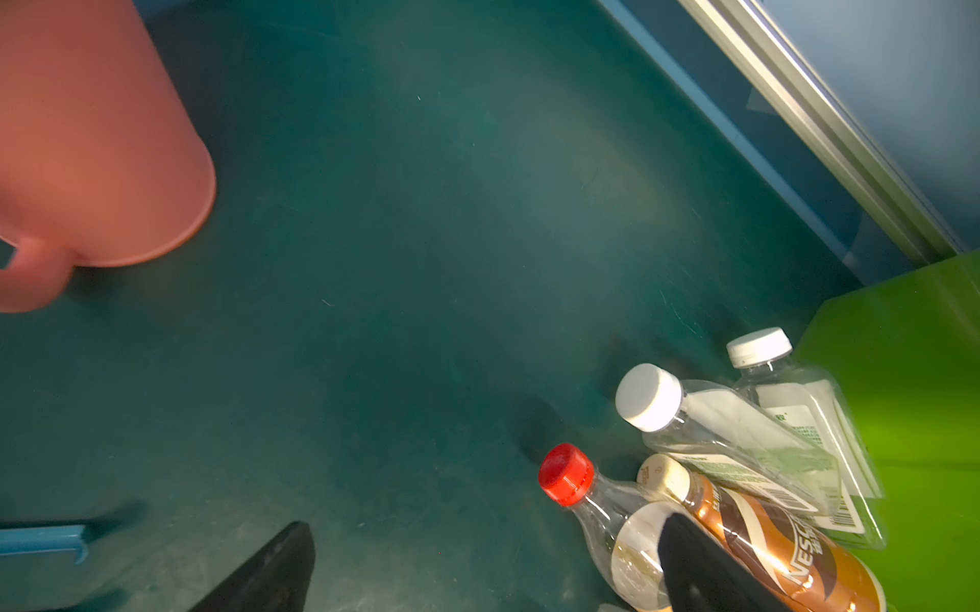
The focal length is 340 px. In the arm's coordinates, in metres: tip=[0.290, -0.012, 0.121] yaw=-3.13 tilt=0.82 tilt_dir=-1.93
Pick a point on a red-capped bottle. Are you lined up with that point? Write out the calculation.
Red-capped bottle: at (598, 509)
Going straight down, the gripper lands at: (404, 487)
Gap right in the picture ≈ 0.099 m
Gap up in the picture ≈ -0.011 m
Picture right, in the arm's axes = (cos(yaw), sin(yaw)) = (cos(-3.13), sin(-3.13)) = (-1.000, -0.012)
Picture up, in the arm's axes = (-sin(yaw), cos(yaw)) = (0.012, -1.000)
Move = gap right × picture right + gap up × picture up = 0.099 × (-1.000, -0.012) + (-0.011) × (0.012, -1.000) = (-0.099, 0.010) m
New position = tip + move = (0.290, -0.012) + (-0.099, 0.010) = (0.191, -0.002) m
Length of the move = √((-0.099)² + 0.010²) = 0.100 m
Lined up (within 0.02 m)? 0.100 ≥ 0.02, so no
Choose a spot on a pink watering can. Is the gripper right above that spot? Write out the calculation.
Pink watering can: at (90, 143)
Going straight down, the gripper lands at: (404, 487)
Gap right in the picture ≈ -0.126 m
Gap up in the picture ≈ 0.115 m
Picture right, in the arm's axes = (cos(yaw), sin(yaw)) = (cos(-3.13), sin(-3.13)) = (-1.000, -0.012)
Picture up, in the arm's axes = (-sin(yaw), cos(yaw)) = (0.012, -1.000)
Move = gap right × picture right + gap up × picture up = -0.126 × (-1.000, -0.012) + 0.115 × (0.012, -1.000) = (0.127, -0.113) m
New position = tip + move = (0.290, -0.012) + (0.127, -0.113) = (0.417, -0.125) m
Length of the move = √(0.127² + (-0.113)²) = 0.170 m
Lined up (within 0.02 m)? 0.170 ≥ 0.02, so no
